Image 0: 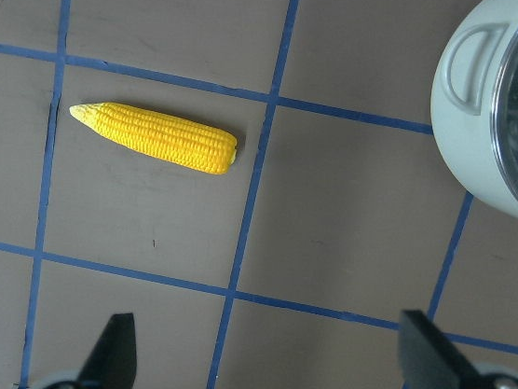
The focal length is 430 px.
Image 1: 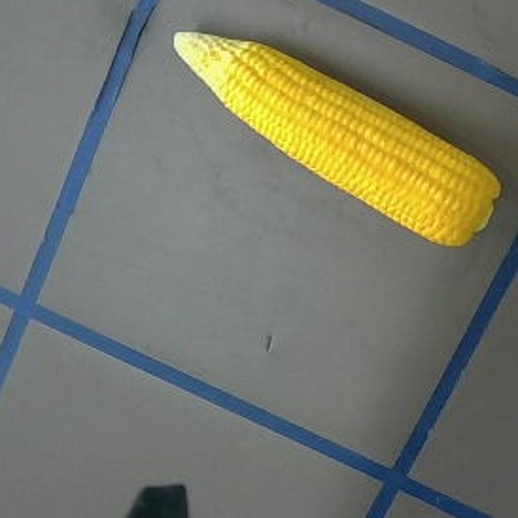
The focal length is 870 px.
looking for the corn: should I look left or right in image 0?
Left
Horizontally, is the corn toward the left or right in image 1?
Right
